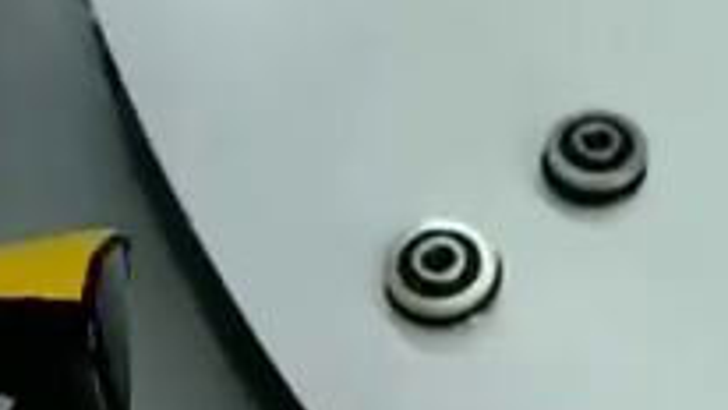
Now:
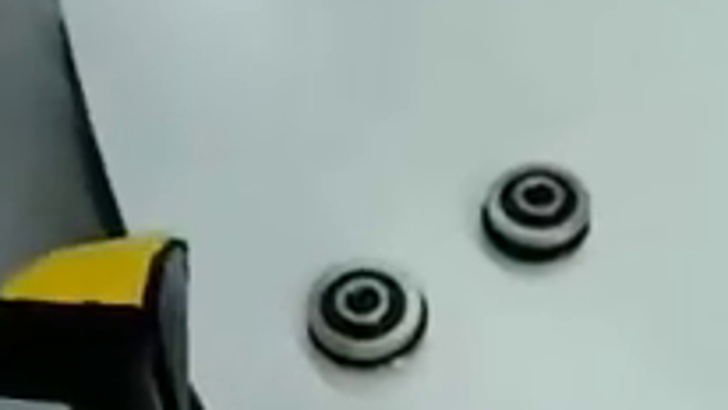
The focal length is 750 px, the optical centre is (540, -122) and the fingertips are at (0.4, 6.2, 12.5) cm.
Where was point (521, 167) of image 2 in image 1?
[577, 114]
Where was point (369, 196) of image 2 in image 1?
[429, 156]
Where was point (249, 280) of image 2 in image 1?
[327, 248]
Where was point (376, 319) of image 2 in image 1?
[453, 277]
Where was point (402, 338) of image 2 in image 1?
[478, 294]
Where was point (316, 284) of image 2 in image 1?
[392, 246]
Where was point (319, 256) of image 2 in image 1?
[392, 218]
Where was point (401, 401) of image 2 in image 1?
[480, 359]
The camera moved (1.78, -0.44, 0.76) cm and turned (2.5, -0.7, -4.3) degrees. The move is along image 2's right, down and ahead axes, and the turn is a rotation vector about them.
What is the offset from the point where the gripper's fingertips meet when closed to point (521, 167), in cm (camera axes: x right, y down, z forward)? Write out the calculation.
In image 1: (577, 114)
Lens distortion: noticeable, but triangulation still works here
Without the rotation = (577, 114) rotated by (-2.5, 0.7, 4.3) degrees = (567, 153)
Shift in x = 567 - 521 = 46 px
Pixels from centre = 567 - 540 = 27 px
Depth = (focal length * move right - pixels from centre * move ahead) / shift = (750 * 1.78 - 27 * 0.76) / 46 = (1335 - 20.52) / 46 = 1314.48 / 46 = 28.6 cm
Right of the camera: about -0.8 cm
Down from the camera: about 11.7 cm
Offset = (right, down, depth) - fingertips = (-0.8, 11.7, 28.6) - (0.4, 6.2, 12.5) = (-1.2, 5.5, 16.1) cm
Between the fingers? no
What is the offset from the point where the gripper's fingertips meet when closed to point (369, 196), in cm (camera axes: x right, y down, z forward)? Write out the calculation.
In image 1: (429, 156)
Lens distortion: too large to triangulate
Estimated depth: about 29.5 cm
Right of the camera: about -7.3 cm
Down from the camera: about 13.6 cm
Offset = (right, down, depth) - fingertips = (-7.3, 13.6, 29.5) - (0.4, 6.2, 12.5) = (-7.7, 7.4, 17.0) cm
Between the fingers? no
